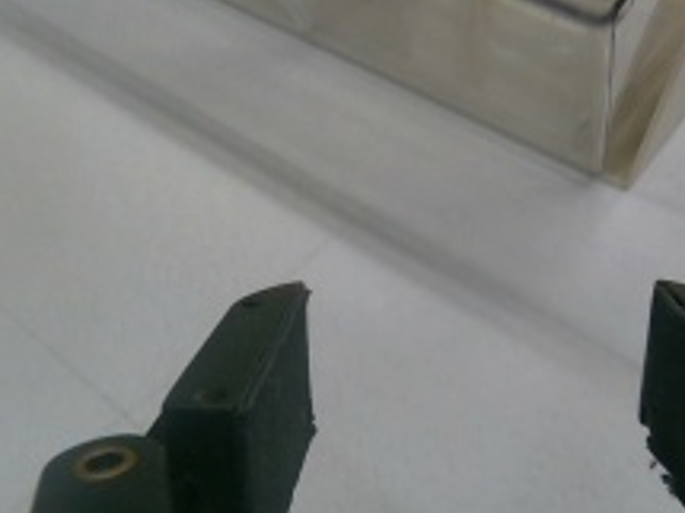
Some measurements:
the spot at (610, 511) vs the spot at (211, 460), which is further away spot at (610, 511)
Distance from camera to the spot at (635, 221): does it exceed 0.4 m? No
Depth estimate for the spot at (176, 205), please. Use meters. Leave out the unit. 0.226
So how far away from us is the spot at (332, 259) in this picture in meters? Leave out the unit. 0.208
what's the gap in depth from the spot at (27, 438) to the spot at (189, 14)
Use meters. Leave out the unit. 0.123
what's the real distance the spot at (176, 205) to the spot at (211, 460)
Use meters. Leave out the unit. 0.163
How far does the spot at (332, 259) sit from the spot at (610, 511) in meters? Leave out the unit. 0.103
